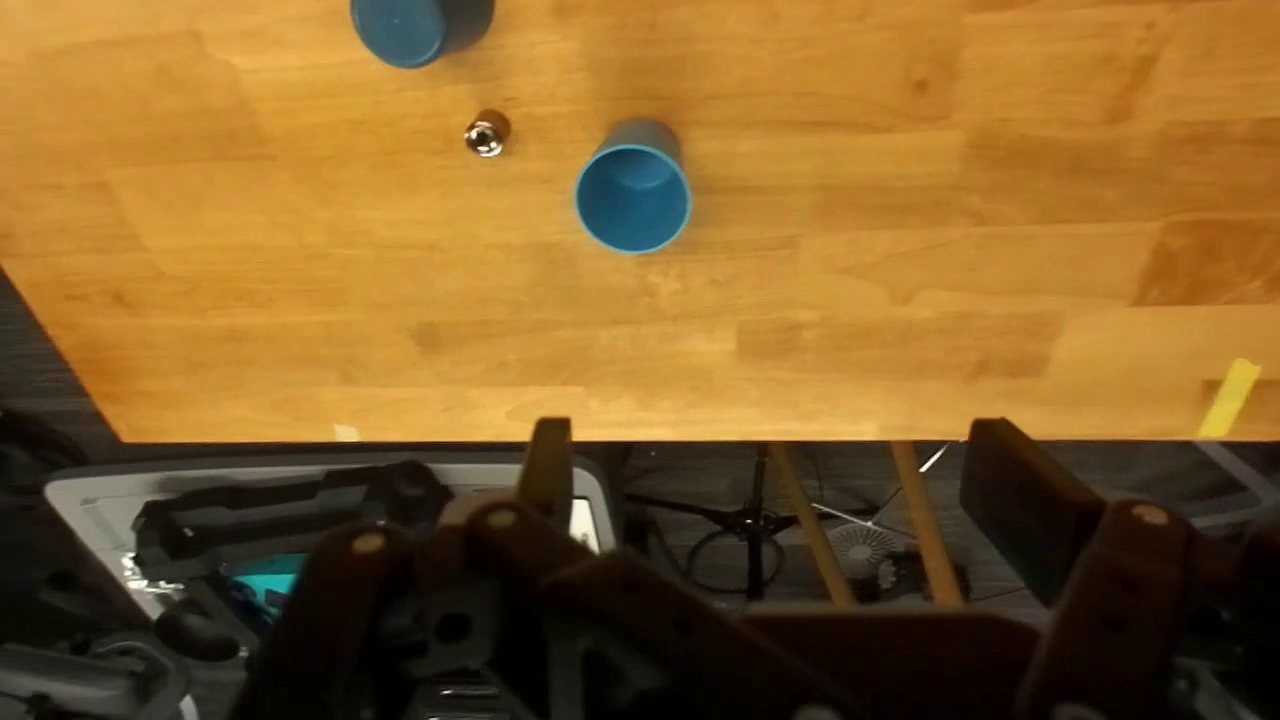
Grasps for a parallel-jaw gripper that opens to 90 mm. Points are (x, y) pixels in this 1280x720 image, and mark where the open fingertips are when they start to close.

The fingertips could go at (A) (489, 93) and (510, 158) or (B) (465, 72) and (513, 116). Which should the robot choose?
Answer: A

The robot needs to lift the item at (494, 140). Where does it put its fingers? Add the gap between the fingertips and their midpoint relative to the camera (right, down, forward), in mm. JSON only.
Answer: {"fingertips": [[464, 108], [518, 149]], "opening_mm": 47, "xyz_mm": [-111, -172, 540]}

